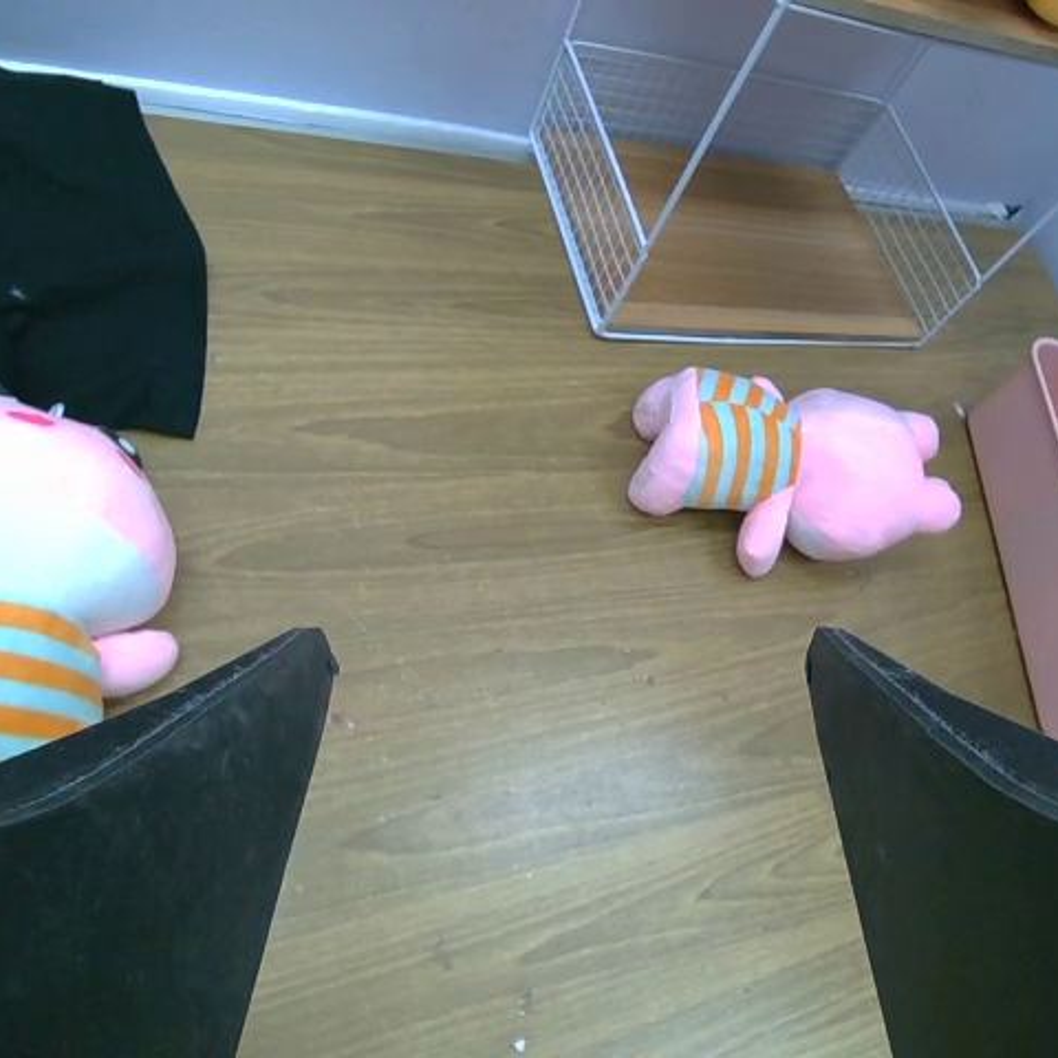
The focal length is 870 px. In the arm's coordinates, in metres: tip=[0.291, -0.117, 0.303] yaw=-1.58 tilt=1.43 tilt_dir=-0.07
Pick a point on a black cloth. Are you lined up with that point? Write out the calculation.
Black cloth: pixel (49, 265)
Where the gripper would land, going straight down: (349, 896)
Offset right in the image ≈ -0.199 m
Offset up in the image ≈ 0.292 m
Image right, in the arm's axes = (cos(yaw), sin(yaw)) = (cos(-1.58), sin(-1.58)) = (-0.009, -1.000)
Image up, in the arm's axes = (-sin(yaw), cos(yaw)) = (1.000, -0.009)
Move = offset right · image right + offset up · image up = -0.199 · (-0.009, -1.000) + 0.292 · (1.000, -0.009) = (0.294, 0.196) m
Target = tip + move = (0.291, -0.117) + (0.294, 0.196) = (0.585, 0.079) m
Distance to move = √(0.294² + 0.196²) = 0.353 m
Lined up (within 0.02 m)? 0.353 ≥ 0.02, so no
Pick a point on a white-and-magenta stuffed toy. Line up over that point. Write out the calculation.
White-and-magenta stuffed toy: pixel (29, 527)
Where the gripper would land, going straight down: (349, 896)
Offset right in the image ≈ -0.143 m
Offset up in the image ≈ 0.107 m
Image right, in the arm's axes = (cos(yaw), sin(yaw)) = (cos(-1.58), sin(-1.58)) = (-0.009, -1.000)
Image up, in the arm's axes = (-sin(yaw), cos(yaw)) = (1.000, -0.009)
Move = offset right · image right + offset up · image up = -0.143 · (-0.009, -1.000) + 0.107 · (1.000, -0.009) = (0.108, 0.142) m
Target = tip + move = (0.291, -0.117) + (0.108, 0.142) = (0.399, 0.025) m
Distance to move = √(0.108² + 0.142²) = 0.178 m
Lined up before moving (within 0.02 m)? 0.178 ≥ 0.02, so no
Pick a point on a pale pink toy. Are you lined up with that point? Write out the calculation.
Pale pink toy: pixel (823, 468)
Where the gripper would land, going straight down: (349, 896)
Offset right in the image ≈ 0.229 m
Offset up in the image ≈ 0.236 m
Image right, in the arm's axes = (cos(yaw), sin(yaw)) = (cos(-1.58), sin(-1.58)) = (-0.009, -1.000)
Image up, in the arm's axes = (-sin(yaw), cos(yaw)) = (1.000, -0.009)
Move = offset right · image right + offset up · image up = 0.229 · (-0.009, -1.000) + 0.236 · (1.000, -0.009) = (0.234, -0.231) m
Target = tip + move = (0.291, -0.117) + (0.234, -0.231) = (0.525, -0.348) m
Distance to move = √(0.234² + (-0.231)²) = 0.329 m
Lined up (within 0.02 m)? 0.329 ≥ 0.02, so no
